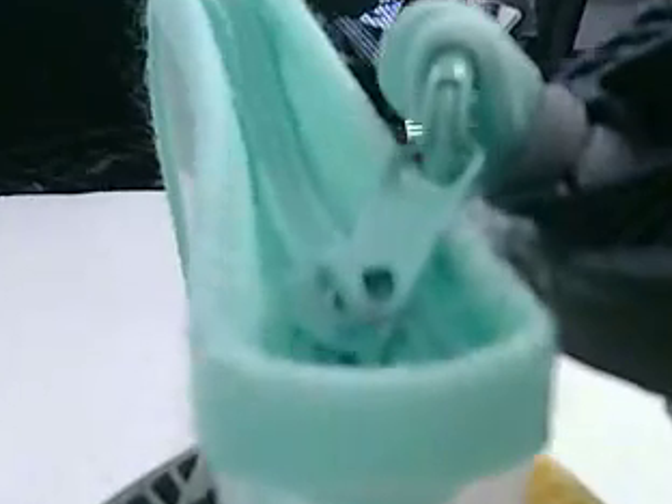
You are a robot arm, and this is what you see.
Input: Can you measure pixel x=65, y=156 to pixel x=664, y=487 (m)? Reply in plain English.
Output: Pixel x=65, y=156 and pixel x=664, y=487 sit about 0.51 metres from each other.
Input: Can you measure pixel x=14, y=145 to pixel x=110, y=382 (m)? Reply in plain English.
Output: Pixel x=14, y=145 and pixel x=110, y=382 sit about 0.39 metres from each other.
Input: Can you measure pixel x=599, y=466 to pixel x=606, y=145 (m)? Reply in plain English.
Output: Pixel x=599, y=466 and pixel x=606, y=145 sit about 0.29 metres from each other.
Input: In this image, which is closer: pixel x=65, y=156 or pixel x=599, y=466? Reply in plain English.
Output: Between pixel x=65, y=156 and pixel x=599, y=466, the one that comes first in depth is pixel x=599, y=466.
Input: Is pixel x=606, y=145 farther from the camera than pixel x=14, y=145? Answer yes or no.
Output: No.
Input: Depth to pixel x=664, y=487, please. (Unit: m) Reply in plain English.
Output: From the lens, pixel x=664, y=487 is about 0.37 metres away.
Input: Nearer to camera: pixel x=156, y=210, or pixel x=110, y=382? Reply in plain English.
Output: Of pixel x=110, y=382 and pixel x=156, y=210, the one nearer the lens is pixel x=110, y=382.
